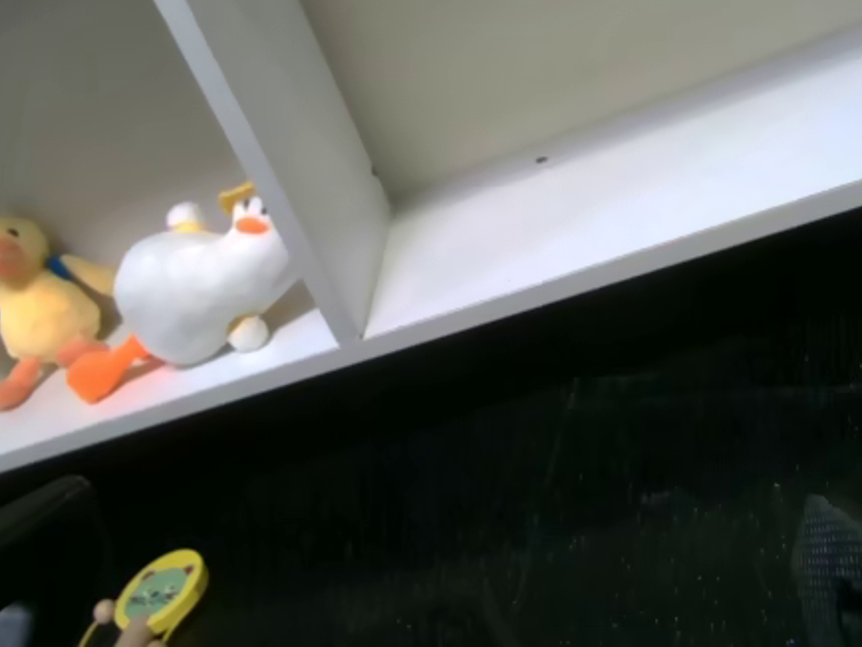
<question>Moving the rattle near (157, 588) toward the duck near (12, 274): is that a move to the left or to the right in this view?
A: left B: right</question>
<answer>A</answer>
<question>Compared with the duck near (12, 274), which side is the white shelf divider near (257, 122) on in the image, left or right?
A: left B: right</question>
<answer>B</answer>
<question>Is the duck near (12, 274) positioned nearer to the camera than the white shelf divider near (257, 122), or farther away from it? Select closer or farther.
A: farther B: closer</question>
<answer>A</answer>
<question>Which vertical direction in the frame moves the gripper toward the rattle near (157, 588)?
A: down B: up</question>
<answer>A</answer>
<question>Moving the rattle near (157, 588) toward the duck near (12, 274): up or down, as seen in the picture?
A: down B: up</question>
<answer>B</answer>
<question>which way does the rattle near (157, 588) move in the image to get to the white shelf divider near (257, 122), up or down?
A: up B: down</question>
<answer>A</answer>
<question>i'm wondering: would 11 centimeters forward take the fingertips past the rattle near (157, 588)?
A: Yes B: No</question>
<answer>B</answer>
